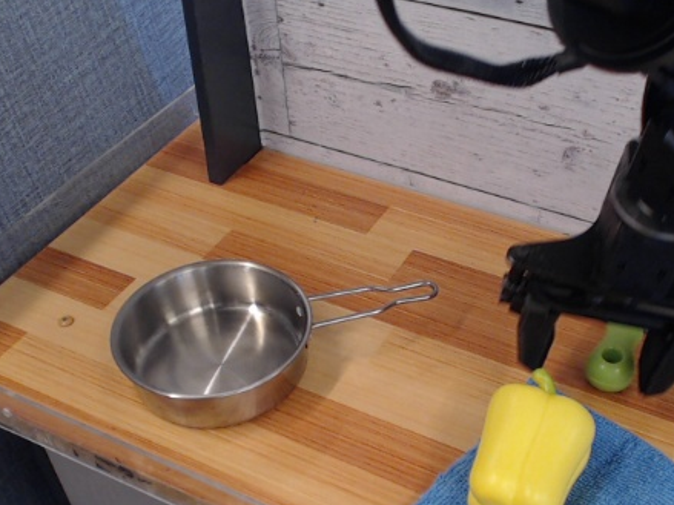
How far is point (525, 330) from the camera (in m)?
0.406
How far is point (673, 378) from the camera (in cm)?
41.6
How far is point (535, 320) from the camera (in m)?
0.400
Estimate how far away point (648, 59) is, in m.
0.239
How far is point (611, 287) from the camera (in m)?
0.381
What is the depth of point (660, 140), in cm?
32.9
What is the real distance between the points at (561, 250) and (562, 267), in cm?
1.0
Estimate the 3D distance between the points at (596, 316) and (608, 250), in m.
0.042
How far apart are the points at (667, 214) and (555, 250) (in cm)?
6.2
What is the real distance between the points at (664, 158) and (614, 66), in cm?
9.5
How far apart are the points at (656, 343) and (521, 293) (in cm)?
7.3
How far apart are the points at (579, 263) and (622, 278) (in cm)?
2.2
